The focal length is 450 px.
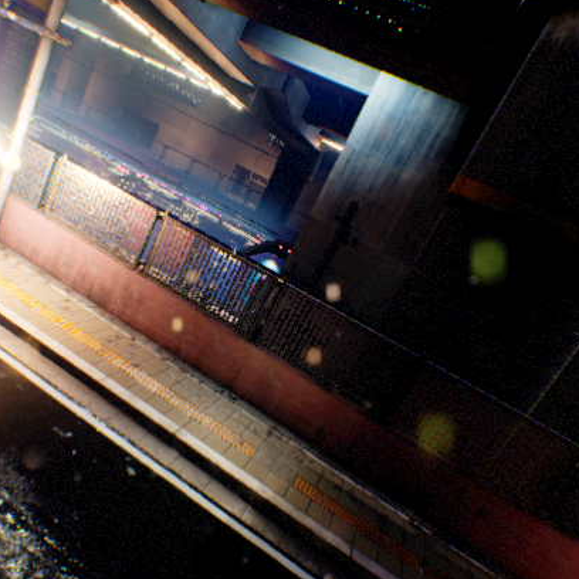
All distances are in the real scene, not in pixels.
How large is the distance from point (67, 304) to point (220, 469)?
439cm

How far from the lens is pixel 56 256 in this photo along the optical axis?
8707 mm

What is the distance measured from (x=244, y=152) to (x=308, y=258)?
123 ft

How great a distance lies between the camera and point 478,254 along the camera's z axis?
839cm

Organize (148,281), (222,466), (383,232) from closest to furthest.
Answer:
(222,466)
(148,281)
(383,232)

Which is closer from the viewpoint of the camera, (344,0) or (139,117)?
(344,0)

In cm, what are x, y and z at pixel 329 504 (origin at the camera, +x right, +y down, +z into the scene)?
(56, 307, 641)

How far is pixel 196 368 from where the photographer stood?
8.12 m

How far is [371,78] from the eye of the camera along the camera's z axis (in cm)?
1775

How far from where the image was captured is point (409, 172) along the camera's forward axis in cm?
1765

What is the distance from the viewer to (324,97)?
29.2 metres

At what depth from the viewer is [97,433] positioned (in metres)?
5.64

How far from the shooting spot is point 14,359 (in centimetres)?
617

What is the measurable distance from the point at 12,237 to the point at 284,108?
2118 centimetres

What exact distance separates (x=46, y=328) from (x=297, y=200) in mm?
35462

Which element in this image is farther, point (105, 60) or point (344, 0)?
point (105, 60)

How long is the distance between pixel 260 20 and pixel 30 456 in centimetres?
1472

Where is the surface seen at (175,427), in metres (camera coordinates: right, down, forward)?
(-1.64, 1.98, 6.25)

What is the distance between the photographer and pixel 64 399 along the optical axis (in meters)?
5.93

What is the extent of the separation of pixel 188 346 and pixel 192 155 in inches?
1990

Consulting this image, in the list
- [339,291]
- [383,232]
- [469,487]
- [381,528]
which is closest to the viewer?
[381,528]

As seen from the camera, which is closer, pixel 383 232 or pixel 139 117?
pixel 383 232

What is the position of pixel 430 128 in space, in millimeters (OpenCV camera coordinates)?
(5013, -5778, 17365)
